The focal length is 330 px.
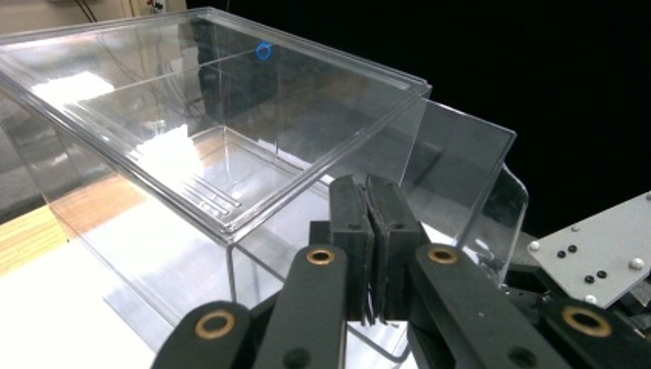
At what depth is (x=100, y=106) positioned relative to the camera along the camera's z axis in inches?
5.91

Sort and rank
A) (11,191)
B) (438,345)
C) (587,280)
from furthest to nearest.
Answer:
(11,191)
(587,280)
(438,345)

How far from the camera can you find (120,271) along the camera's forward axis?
19.1 centimetres

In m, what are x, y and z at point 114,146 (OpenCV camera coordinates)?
(-0.074, -0.013, 0.116)

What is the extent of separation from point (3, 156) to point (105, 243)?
1711mm

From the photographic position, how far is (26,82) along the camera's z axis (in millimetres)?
144

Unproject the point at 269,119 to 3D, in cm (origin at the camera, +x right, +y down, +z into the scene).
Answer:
(-4.4, -5.1, 26.0)

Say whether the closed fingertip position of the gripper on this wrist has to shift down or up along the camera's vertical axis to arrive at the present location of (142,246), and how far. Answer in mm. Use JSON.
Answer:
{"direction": "down", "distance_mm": 20}

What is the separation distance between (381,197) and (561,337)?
5.1 cm

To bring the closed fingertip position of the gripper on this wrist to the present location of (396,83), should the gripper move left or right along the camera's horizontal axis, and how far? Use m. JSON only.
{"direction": "right", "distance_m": 0.031}

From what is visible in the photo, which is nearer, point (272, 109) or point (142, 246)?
point (142, 246)

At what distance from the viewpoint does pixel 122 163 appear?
11.1 centimetres

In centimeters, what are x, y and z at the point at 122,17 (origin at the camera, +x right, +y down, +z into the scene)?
(-74.9, -61.4, 121.4)

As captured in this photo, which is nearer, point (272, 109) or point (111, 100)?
point (111, 100)

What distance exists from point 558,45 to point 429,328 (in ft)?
2.301

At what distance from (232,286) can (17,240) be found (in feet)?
1.307

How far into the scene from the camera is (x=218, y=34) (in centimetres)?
24.7

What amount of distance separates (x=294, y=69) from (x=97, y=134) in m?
0.136

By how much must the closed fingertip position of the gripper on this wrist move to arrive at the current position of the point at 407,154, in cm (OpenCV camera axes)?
(4.3, -2.7, 9.9)

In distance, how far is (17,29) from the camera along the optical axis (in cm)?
104.2

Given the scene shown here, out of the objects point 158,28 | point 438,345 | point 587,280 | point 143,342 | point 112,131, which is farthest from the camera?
point 143,342

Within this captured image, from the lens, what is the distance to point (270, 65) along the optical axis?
233mm

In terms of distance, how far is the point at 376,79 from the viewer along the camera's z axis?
19.4cm

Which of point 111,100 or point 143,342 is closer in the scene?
point 111,100

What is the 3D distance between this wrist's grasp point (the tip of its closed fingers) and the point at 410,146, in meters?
0.110

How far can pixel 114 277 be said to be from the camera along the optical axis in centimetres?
21.2

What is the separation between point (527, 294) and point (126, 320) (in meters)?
0.321
